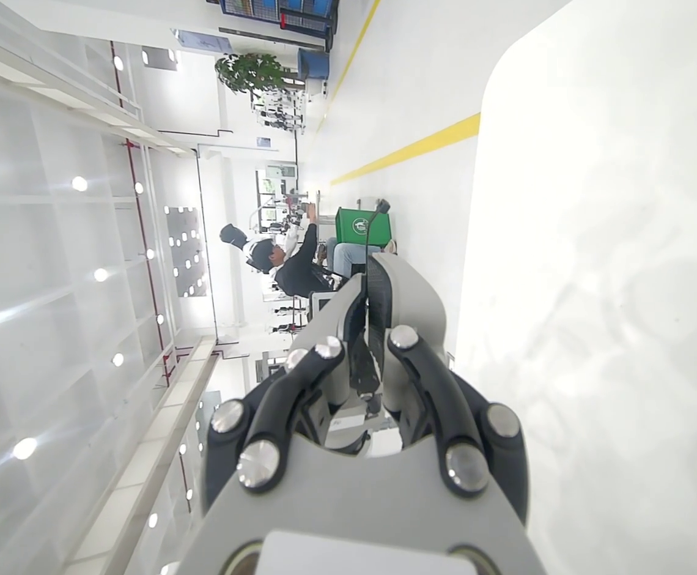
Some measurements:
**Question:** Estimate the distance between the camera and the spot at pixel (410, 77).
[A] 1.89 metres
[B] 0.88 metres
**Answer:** [A]

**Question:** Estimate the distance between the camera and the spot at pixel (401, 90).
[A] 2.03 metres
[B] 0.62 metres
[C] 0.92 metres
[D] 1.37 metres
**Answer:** [A]

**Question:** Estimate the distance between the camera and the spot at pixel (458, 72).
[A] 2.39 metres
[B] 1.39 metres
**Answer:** [B]

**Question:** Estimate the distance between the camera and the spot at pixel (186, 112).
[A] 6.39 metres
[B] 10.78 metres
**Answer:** [A]

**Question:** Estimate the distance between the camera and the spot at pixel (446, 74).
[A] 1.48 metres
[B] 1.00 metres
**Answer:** [A]

